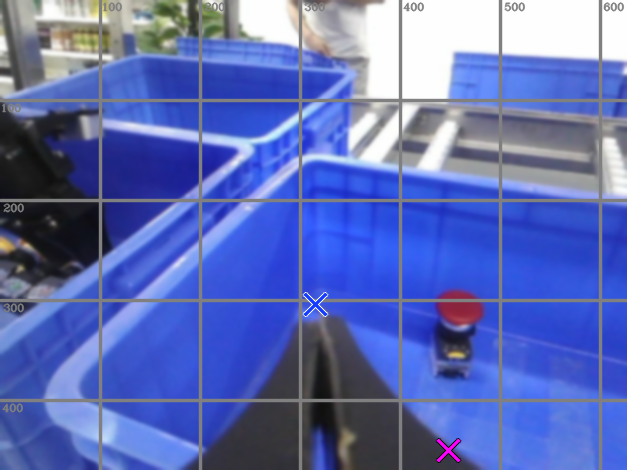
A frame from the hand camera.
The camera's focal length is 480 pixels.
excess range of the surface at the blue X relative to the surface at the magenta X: 41.1 cm
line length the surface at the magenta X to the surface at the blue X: 41.5 cm
